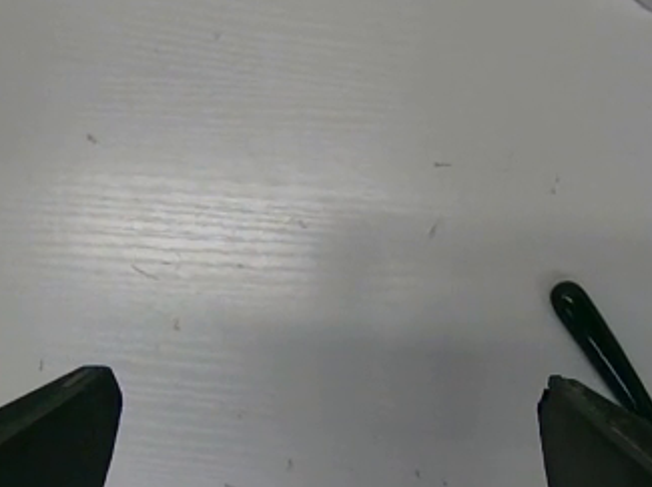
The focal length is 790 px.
Depth of the surface at <378, 363> from the viewer in meters? Return JSON. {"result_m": 0.315}
Depth of the surface at <432, 241> from the viewer in meters? Return JSON. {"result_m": 0.316}
Depth of the surface at <235, 5> from the viewer in meters? Return JSON. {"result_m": 0.320}
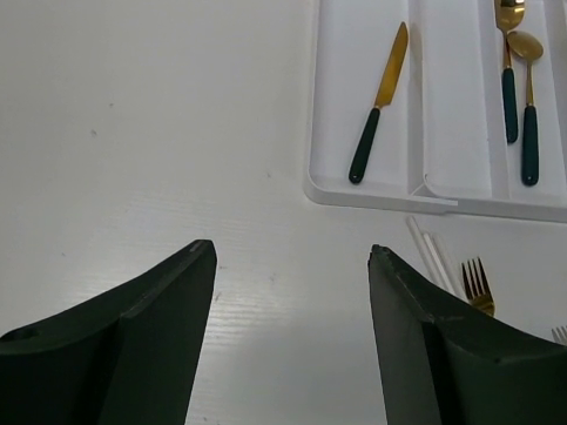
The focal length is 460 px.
Depth of the surface at <330, 28> from the viewer in meters? Return JSON. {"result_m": 0.480}
Depth of the surface at <351, 128> from the viewer in meters? Return JSON. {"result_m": 0.452}
Depth of the surface at <161, 4> from the viewer in meters? Return JSON. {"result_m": 0.482}
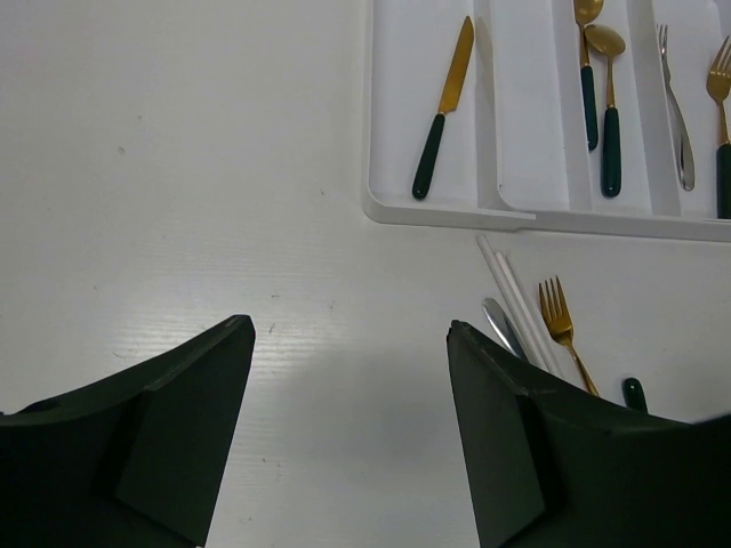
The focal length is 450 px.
Depth of the surface at <552, 244> from the viewer in meters? Return JSON. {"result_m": 0.391}
Depth of the surface at <255, 206> from the viewer in meters? Return JSON. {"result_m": 0.371}
Depth of the surface at <416, 255> from the viewer in meters? Return JSON. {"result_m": 0.376}
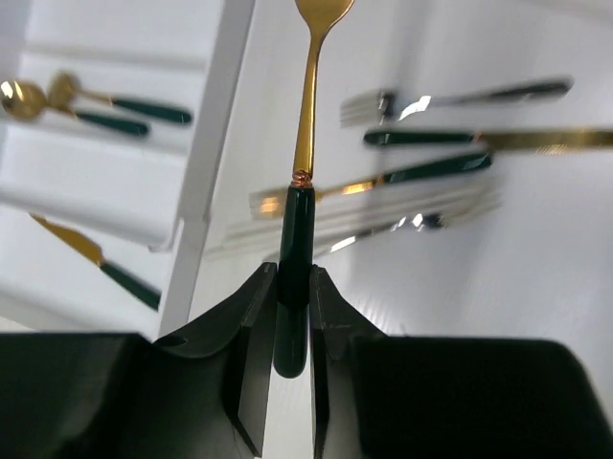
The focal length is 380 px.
Depth of the surface at <472, 181> from the viewer in meters? Return JSON. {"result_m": 0.286}
Depth of the surface at <56, 93> from the viewer in meters? Return JSON. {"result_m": 0.380}
Depth of the surface at <62, 211> from the viewer in meters? Return JSON. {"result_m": 0.382}
